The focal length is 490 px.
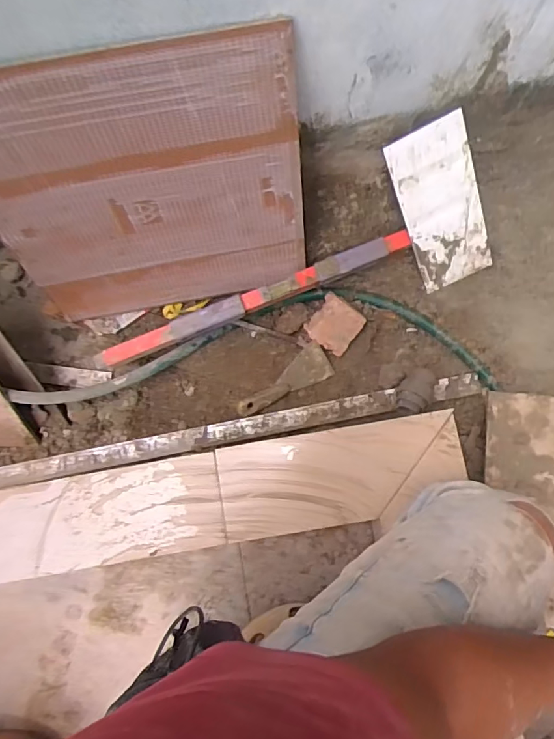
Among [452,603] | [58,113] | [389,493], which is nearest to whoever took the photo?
[452,603]

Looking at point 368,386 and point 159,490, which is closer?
point 159,490

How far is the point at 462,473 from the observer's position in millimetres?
622

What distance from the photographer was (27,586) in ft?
2.274

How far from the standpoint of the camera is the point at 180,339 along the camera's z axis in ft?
2.541

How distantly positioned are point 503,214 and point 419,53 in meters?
0.345

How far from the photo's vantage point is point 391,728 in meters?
0.251

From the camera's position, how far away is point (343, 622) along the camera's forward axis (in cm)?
43.7

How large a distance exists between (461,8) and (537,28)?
103 millimetres

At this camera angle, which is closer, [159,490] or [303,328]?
[159,490]

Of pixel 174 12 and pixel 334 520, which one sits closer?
pixel 174 12

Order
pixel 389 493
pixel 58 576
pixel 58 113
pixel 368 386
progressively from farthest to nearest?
1. pixel 368 386
2. pixel 58 576
3. pixel 389 493
4. pixel 58 113

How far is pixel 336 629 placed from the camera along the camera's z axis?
43.5 centimetres

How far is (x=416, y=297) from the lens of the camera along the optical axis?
802 millimetres

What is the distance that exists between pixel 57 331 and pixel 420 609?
702mm

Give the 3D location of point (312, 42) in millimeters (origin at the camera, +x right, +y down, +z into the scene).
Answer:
(37, -338, 519)

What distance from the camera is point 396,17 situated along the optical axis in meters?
0.500

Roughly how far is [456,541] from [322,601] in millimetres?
143

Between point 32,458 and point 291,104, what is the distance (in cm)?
63.4

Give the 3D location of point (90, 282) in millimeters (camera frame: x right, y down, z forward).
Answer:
(-284, -131, 762)

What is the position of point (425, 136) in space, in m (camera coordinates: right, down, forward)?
(0.197, -0.308, 0.657)

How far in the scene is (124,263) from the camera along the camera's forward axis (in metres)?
0.738

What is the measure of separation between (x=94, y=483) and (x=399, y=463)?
15.43 inches
